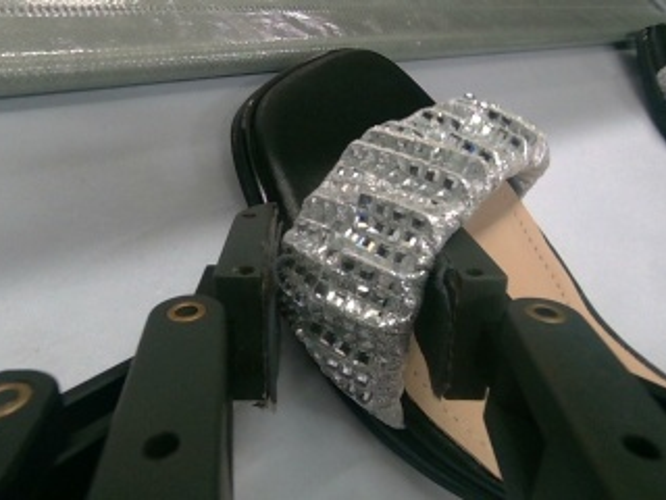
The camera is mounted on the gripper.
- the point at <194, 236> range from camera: 115 millimetres
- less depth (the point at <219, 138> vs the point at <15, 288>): the point at <15, 288>
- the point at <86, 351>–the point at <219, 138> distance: 70 millimetres
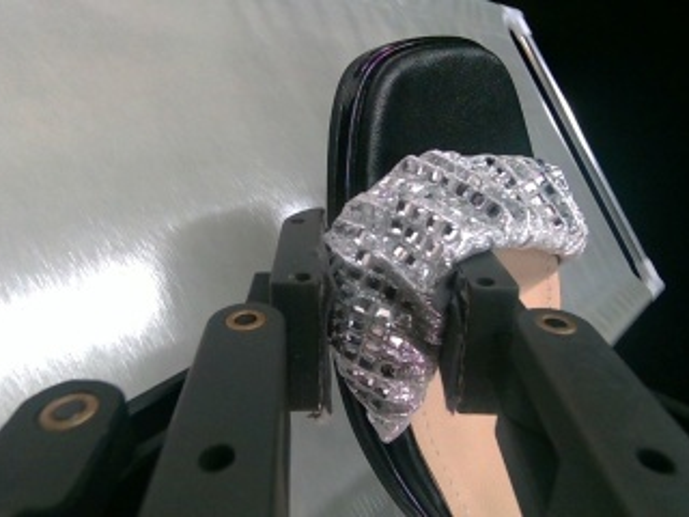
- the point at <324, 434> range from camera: 150 millimetres
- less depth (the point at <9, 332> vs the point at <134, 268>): the point at <9, 332>
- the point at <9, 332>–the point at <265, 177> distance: 93 millimetres
